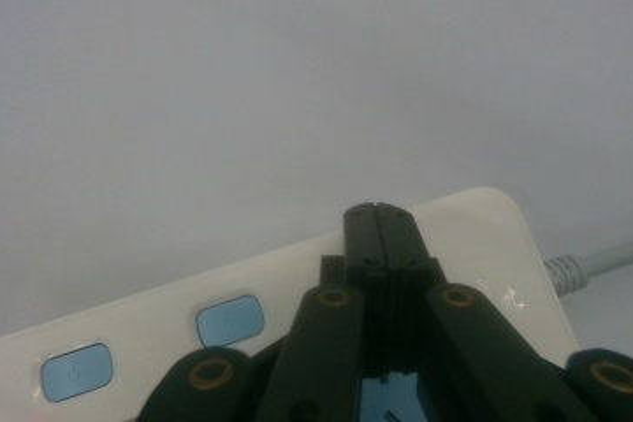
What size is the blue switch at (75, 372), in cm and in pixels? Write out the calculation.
Real size ~ 1.8 cm
Endpoints: (43, 384), (111, 361)
Size in the image = sqrt((111 - 43)**2 + (384 - 361)**2) = 72 px
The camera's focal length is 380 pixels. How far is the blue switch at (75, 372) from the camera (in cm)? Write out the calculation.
Distance from the camera = focal length * real size / size in the image = 380 * 1.8 / 72 = 9.5 cm
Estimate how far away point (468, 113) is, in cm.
15.9
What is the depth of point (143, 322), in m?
0.11
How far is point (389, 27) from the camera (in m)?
0.17
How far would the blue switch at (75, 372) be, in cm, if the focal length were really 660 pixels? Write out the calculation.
Distance from the camera = focal length * real size / size in the image = 660 * 1.8 / 72 = 16.5 cm
